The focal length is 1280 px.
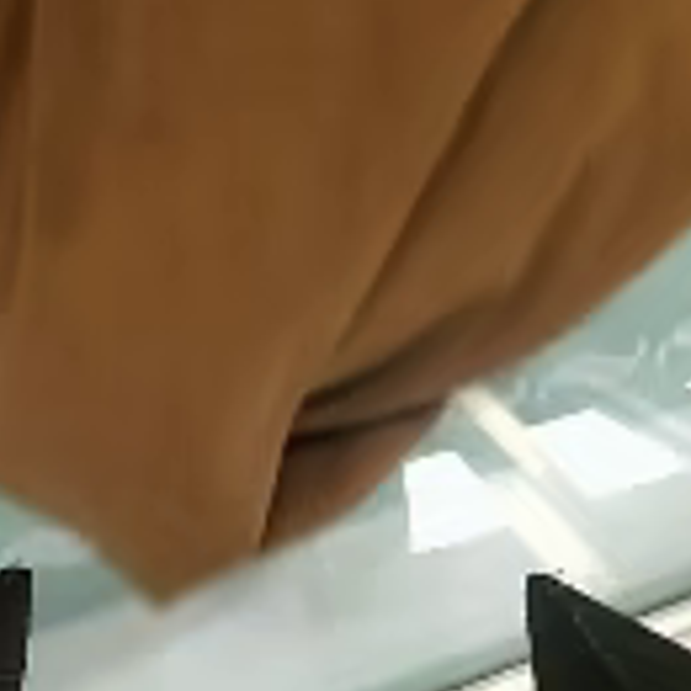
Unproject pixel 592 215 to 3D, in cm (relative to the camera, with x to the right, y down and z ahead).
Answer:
(5.9, -3.1, 30.9)

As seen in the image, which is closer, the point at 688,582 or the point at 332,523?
the point at 332,523

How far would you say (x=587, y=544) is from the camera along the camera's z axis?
13.28 inches

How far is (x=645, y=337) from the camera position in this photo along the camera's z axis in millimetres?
326

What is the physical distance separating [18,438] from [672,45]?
174 millimetres

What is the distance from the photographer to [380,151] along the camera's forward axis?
0.899 feet

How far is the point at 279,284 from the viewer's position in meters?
0.270

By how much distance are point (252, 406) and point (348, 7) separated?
0.085 meters

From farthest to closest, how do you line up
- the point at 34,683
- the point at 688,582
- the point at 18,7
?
1. the point at 688,582
2. the point at 34,683
3. the point at 18,7

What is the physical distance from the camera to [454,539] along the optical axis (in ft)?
1.051

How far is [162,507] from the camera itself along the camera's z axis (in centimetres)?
27.3

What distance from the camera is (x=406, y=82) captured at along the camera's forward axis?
27.3 cm

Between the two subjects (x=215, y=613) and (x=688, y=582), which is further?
(x=688, y=582)

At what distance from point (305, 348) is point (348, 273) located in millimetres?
18

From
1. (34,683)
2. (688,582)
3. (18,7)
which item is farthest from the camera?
(688,582)

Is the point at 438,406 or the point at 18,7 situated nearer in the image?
the point at 18,7

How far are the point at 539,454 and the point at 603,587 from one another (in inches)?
1.86

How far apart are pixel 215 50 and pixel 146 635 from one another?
0.133 meters

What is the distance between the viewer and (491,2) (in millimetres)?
278

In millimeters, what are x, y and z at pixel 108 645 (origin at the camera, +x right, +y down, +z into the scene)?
(-55, 70, 291)

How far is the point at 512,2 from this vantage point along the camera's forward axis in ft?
0.922

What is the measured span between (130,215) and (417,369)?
0.080 metres

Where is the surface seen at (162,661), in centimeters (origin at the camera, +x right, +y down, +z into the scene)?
(-4.3, 7.5, 29.7)
